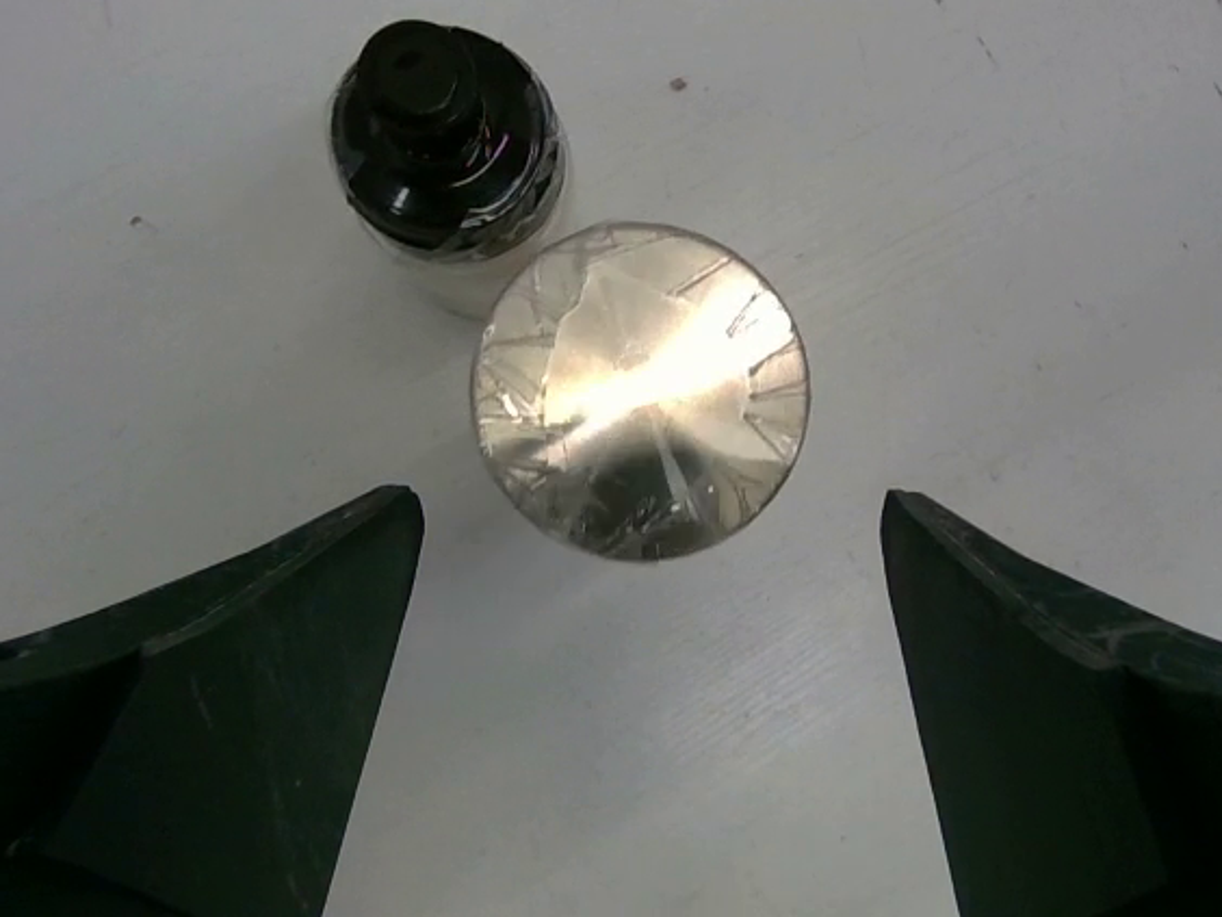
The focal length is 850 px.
What width must the gripper clear to close on the black-capped jar @ (449,157)? Tell me briefly.
0.058 m or so.

Check which of the black-capped jar @ (449,157) and the silvery cap @ (640,389) is farther from the camera. Answer in a sentence.
The black-capped jar is the more distant one.

